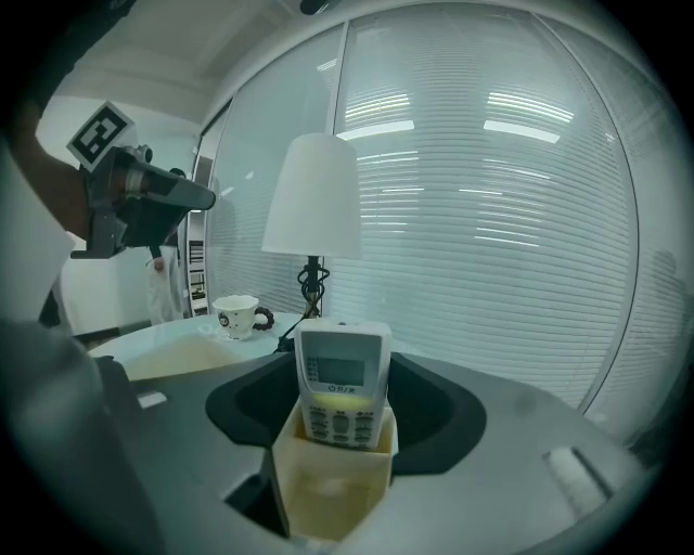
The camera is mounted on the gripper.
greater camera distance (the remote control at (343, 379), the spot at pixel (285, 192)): spot at pixel (285, 192)
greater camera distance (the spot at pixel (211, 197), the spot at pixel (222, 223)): spot at pixel (222, 223)
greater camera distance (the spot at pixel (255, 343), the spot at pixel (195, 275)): spot at pixel (195, 275)
